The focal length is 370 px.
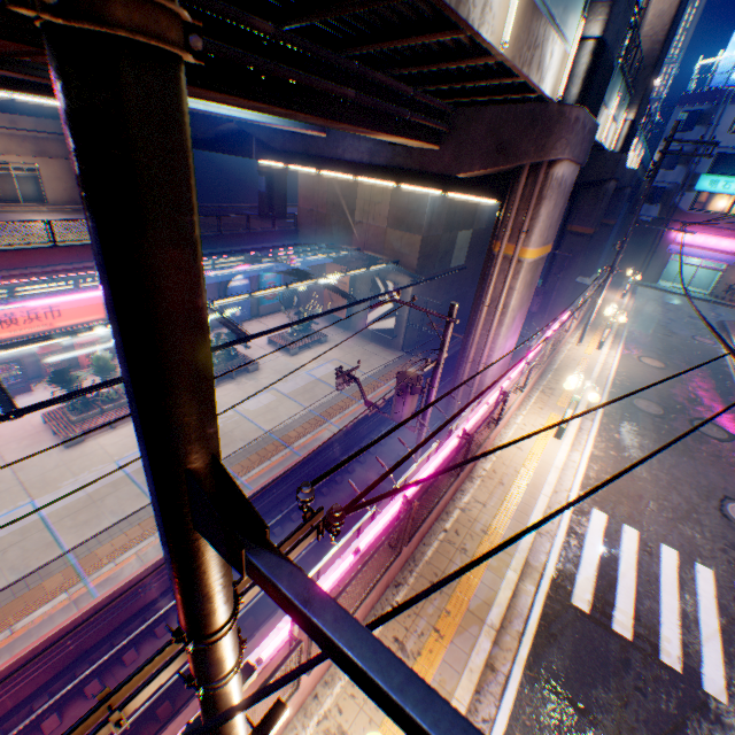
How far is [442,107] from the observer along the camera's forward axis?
39.0 ft

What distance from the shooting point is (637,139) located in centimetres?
3011

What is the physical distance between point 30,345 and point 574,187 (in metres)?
29.0

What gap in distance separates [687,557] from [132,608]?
54.4ft

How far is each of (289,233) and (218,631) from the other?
33.2 metres

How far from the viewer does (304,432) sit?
1991cm

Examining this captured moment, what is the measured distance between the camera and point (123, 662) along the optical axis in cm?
1141

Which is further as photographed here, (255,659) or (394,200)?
(394,200)

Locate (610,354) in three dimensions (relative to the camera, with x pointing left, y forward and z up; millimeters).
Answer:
(-12909, 19531, 702)

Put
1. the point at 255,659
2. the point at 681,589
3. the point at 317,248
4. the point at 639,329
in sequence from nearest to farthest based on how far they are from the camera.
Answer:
the point at 255,659
the point at 681,589
the point at 639,329
the point at 317,248

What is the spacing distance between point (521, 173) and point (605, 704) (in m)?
13.5

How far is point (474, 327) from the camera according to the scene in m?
15.4

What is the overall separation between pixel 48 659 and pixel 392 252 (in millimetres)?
26453

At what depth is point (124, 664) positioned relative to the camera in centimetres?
1138

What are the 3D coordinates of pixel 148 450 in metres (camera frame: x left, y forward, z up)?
(0.57, 0.95, -0.22)

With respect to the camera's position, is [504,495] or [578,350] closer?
[504,495]

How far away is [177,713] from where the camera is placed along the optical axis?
10.4 metres

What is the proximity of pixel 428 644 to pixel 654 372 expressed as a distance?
18223 mm

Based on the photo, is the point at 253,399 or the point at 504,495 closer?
the point at 504,495

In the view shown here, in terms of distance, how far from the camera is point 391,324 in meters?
28.6

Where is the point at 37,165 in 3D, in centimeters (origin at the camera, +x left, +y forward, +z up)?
(2931, 3262, 1789)

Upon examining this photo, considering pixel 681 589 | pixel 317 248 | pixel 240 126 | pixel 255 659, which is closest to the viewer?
pixel 255 659

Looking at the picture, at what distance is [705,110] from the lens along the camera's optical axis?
31.0 meters
